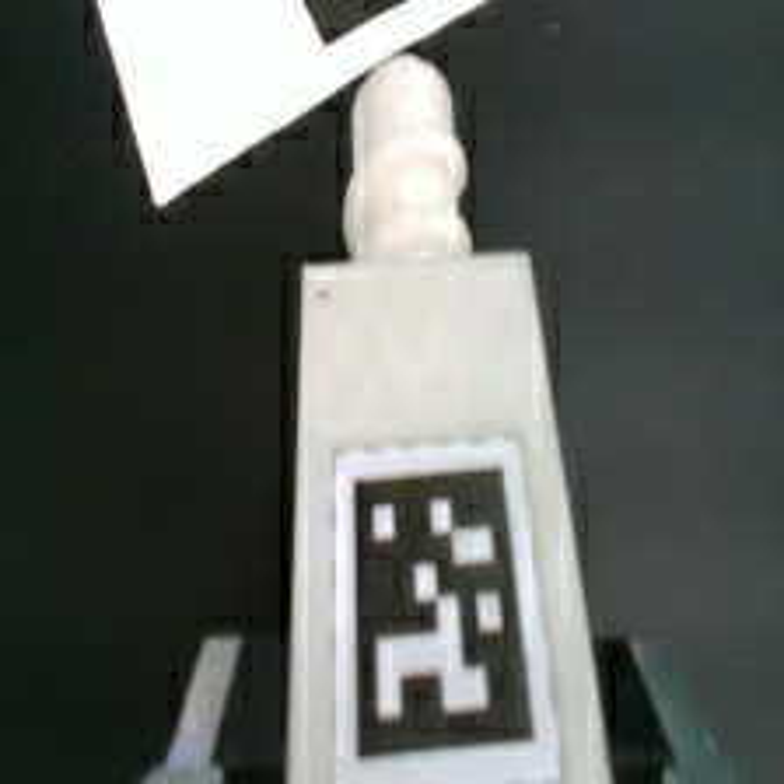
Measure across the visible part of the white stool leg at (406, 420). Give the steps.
Real size ≈ 3.4 cm
Opposite edges: (299, 420), (554, 420)
Apparent size = 554 - 299 = 255 px
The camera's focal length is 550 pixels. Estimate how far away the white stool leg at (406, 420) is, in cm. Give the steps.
Distance = focal length · real size / apparent size = 550 · 3.4 / 255 = 7.3 cm
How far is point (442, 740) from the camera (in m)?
0.06
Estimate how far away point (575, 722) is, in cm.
6.2
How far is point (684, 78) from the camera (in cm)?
15.7
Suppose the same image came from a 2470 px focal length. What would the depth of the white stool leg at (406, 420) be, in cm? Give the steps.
Distance = focal length · real size / apparent size = 2470 · 3.4 / 255 = 32.9 cm
